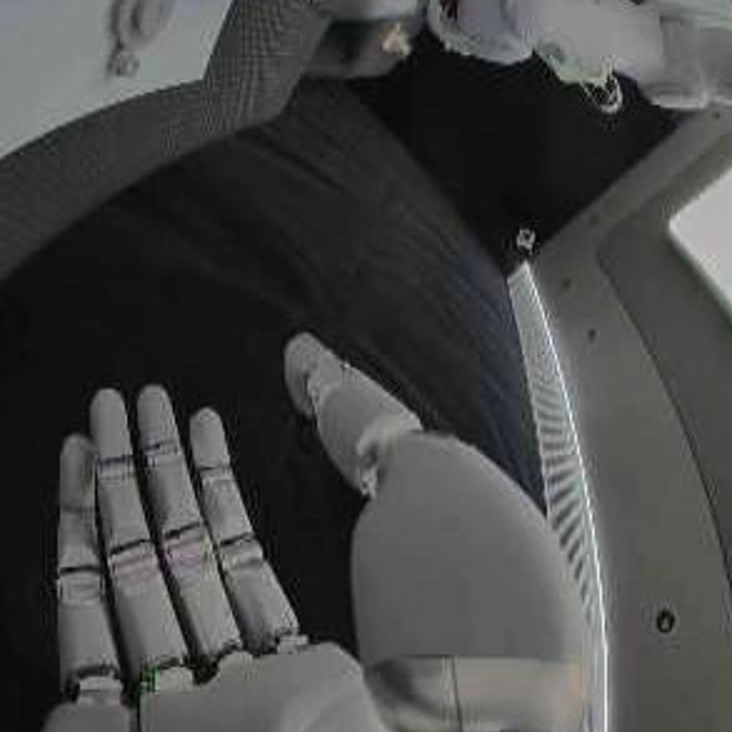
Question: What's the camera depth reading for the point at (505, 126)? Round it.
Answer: about 2.16 meters

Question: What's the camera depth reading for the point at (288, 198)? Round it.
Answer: about 1.11 meters

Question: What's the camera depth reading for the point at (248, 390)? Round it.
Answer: about 0.70 meters

